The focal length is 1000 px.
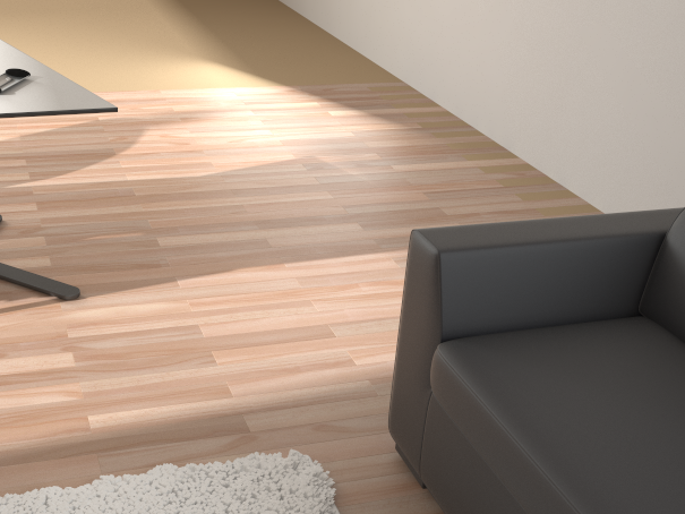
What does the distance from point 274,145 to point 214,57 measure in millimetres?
1722

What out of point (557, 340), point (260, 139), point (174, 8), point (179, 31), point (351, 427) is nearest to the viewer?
point (557, 340)

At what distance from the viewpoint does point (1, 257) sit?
3.52 metres

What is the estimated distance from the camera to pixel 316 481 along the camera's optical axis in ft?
8.27

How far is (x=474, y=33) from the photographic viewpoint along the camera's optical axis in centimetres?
528

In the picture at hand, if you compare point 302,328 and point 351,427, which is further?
point 302,328

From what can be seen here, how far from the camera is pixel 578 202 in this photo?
4504 millimetres

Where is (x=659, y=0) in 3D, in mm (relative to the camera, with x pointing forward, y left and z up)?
(3944, -1236, 1005)

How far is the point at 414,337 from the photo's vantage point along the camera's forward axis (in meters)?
2.46

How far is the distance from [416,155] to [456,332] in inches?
103

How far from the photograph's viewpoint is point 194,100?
5.44 metres

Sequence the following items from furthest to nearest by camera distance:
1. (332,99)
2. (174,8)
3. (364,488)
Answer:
(174,8)
(332,99)
(364,488)

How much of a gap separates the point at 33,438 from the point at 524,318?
1.30 meters

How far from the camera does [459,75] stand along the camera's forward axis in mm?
5478

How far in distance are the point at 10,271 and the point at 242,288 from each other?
2.65 feet

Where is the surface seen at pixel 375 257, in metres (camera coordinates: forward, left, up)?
(3.80, -0.12, 0.00)

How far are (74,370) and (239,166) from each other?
1.83 metres

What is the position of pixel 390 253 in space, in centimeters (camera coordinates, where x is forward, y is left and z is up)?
(385, -18, 2)

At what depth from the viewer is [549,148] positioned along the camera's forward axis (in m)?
4.74

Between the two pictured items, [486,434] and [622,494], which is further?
[486,434]

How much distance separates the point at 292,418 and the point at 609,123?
2.22m

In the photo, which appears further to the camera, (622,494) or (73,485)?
(73,485)

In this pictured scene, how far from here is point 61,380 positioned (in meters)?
2.86
